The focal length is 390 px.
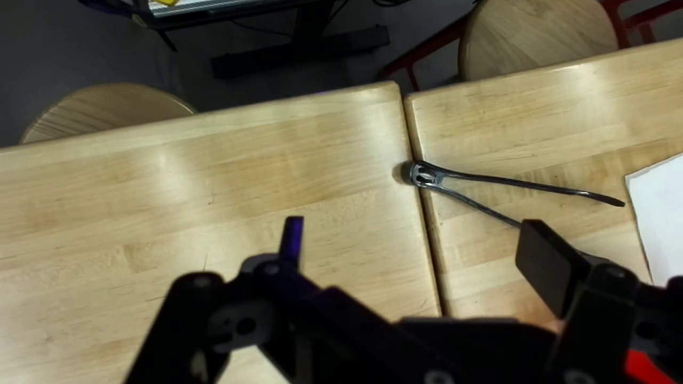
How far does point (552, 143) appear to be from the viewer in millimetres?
396

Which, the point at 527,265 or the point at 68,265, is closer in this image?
the point at 527,265

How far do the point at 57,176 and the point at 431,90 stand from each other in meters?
0.335

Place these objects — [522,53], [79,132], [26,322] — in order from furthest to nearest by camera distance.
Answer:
[522,53] > [79,132] > [26,322]

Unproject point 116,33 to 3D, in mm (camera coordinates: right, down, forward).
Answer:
(-642, -455, 1118)

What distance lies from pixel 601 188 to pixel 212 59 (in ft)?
3.417

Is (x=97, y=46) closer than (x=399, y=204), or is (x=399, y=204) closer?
(x=399, y=204)

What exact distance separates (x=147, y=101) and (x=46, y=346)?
16.29 inches

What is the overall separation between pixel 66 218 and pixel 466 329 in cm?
34.6

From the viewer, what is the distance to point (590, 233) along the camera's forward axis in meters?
0.407

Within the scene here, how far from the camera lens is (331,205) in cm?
36.1

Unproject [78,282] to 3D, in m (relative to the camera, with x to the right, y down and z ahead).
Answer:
(-0.220, 0.075, 0.328)

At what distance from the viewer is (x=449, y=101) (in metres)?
0.377

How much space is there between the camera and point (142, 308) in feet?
1.108

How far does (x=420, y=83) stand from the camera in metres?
1.296

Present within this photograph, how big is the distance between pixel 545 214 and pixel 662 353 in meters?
0.307

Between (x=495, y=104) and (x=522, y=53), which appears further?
(x=522, y=53)

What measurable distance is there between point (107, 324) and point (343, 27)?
114.2cm

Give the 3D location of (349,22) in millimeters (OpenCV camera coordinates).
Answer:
(26, -548, 1258)

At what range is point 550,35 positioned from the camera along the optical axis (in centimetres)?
74.8

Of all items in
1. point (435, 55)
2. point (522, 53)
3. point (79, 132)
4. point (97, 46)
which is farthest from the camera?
point (435, 55)

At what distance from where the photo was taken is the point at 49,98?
1.095m

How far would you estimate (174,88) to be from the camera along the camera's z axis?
45.17 inches
